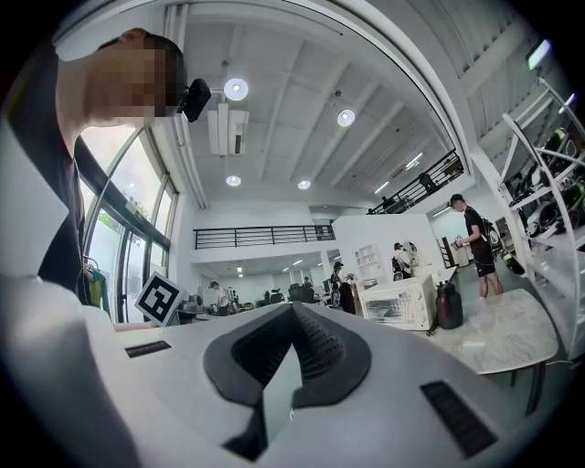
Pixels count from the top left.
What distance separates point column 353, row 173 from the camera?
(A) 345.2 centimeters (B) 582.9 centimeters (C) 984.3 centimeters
(B)
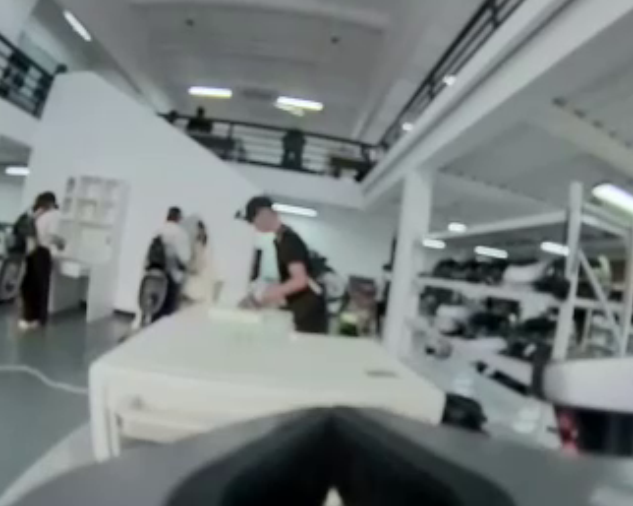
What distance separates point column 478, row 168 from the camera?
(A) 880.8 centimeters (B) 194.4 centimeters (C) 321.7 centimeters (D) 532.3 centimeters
(C)
